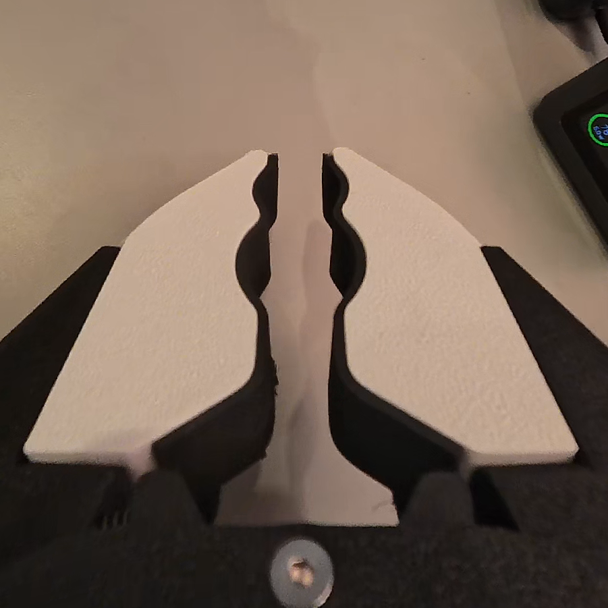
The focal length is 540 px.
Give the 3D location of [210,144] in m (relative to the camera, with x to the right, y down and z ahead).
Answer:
(-0.030, -0.052, 0.166)

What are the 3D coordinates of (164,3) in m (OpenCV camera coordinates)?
(-0.046, -0.100, 0.164)

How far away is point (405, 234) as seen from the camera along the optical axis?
0.319 ft

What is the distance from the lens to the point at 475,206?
0.197 m

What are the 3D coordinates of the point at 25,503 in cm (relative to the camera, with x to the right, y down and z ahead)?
(-3.0, 2.0, 6.4)

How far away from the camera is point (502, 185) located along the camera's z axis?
20.2 cm

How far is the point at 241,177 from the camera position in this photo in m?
0.110

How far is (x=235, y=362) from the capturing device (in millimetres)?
77

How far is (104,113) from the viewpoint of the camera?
15.6 centimetres

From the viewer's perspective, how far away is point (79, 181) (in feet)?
0.502

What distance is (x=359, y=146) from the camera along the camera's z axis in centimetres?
18.4

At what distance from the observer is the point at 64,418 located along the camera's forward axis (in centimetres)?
7.1
